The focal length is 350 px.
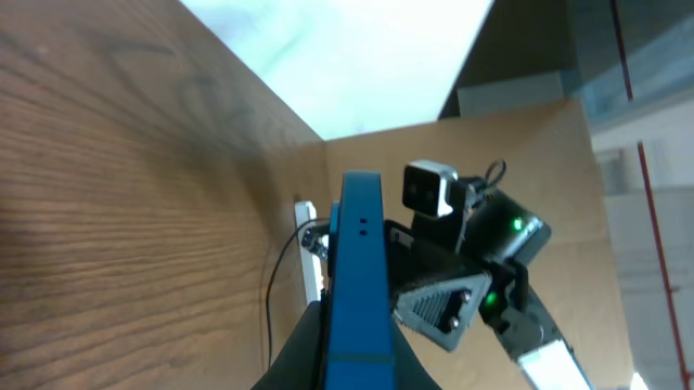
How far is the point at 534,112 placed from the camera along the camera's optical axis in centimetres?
101.7

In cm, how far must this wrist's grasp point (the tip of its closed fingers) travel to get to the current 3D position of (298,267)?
58.9

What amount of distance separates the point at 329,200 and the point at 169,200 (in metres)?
0.792

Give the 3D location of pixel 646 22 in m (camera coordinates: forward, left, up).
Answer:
(2.580, -2.194, 1.281)

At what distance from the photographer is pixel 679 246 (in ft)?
8.457

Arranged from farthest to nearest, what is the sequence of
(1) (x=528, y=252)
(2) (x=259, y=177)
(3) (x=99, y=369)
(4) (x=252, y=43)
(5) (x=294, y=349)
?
(2) (x=259, y=177)
(4) (x=252, y=43)
(1) (x=528, y=252)
(3) (x=99, y=369)
(5) (x=294, y=349)

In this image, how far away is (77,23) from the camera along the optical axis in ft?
0.772

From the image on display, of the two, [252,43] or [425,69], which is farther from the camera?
[425,69]

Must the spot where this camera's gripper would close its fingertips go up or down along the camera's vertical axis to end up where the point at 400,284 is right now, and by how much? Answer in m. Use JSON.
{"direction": "down", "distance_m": 0.045}

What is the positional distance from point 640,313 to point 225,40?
11.540ft

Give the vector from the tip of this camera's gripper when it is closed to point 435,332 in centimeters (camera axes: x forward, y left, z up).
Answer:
(15.5, -6.2, -6.4)

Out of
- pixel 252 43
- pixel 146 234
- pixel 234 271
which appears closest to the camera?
pixel 146 234

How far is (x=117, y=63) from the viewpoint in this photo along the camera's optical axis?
26.7cm

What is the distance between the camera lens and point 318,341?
7.2 cm

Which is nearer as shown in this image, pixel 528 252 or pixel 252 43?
pixel 528 252

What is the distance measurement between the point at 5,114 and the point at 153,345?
177mm

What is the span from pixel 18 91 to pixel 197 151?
177 mm

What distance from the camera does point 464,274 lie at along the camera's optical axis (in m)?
0.251

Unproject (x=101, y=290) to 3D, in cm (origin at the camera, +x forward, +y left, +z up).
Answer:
(22.4, 15.9, -6.1)

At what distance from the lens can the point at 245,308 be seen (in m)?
0.422

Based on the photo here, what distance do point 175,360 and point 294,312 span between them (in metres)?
0.328

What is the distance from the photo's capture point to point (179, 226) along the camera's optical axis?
315mm

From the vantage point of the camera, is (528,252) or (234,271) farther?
(234,271)

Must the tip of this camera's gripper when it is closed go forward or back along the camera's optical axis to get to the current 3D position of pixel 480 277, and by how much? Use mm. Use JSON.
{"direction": "forward", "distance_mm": 157}

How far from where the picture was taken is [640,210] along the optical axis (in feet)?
8.900

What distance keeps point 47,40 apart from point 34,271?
0.137 m

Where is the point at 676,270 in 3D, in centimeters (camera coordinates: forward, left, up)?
(257.8, -241.0, -55.5)
